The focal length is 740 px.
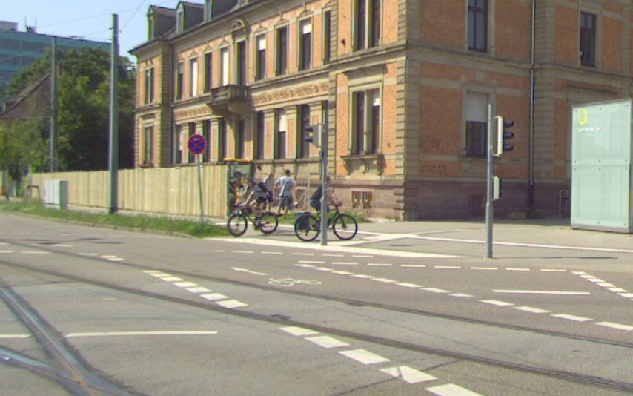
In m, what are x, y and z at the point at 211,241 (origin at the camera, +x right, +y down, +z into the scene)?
(-2.67, 1.10, 20.36)

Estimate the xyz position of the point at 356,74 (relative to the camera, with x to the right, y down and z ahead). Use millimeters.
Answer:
(1719, -5021, 31333)

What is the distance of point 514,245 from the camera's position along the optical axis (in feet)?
59.6

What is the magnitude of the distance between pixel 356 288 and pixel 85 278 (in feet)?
14.2

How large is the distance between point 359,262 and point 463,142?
622 inches

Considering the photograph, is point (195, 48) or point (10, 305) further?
point (195, 48)

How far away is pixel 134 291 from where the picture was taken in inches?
418

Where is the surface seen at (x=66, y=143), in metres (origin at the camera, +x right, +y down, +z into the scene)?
(-20.15, -4.35, 65.88)

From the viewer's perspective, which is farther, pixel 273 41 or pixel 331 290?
pixel 273 41

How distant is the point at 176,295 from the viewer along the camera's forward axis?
33.0 ft

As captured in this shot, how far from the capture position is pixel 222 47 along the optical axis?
4694 centimetres

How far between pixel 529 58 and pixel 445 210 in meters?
7.96

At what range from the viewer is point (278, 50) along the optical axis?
40.1 metres

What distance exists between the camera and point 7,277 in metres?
12.1

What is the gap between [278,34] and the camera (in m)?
40.1

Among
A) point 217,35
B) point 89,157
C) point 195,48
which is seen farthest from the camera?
point 89,157

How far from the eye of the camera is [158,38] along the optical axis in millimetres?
53531

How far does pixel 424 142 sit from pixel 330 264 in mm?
15077

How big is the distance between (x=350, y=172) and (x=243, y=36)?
15385mm

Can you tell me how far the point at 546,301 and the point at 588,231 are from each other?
13360 mm

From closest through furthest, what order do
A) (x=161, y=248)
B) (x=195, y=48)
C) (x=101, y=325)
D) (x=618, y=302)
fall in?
1. (x=101, y=325)
2. (x=618, y=302)
3. (x=161, y=248)
4. (x=195, y=48)

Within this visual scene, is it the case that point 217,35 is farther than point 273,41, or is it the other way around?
point 217,35

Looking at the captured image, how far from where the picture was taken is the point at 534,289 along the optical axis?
1074cm
